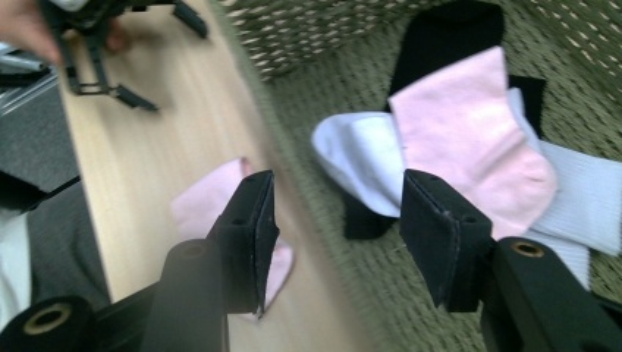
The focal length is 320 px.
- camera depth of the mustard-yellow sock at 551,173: not in view
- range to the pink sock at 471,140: 22.9 cm
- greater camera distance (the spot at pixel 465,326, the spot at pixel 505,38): the spot at pixel 505,38
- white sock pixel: 360,154
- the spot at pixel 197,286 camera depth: 5.8 cm
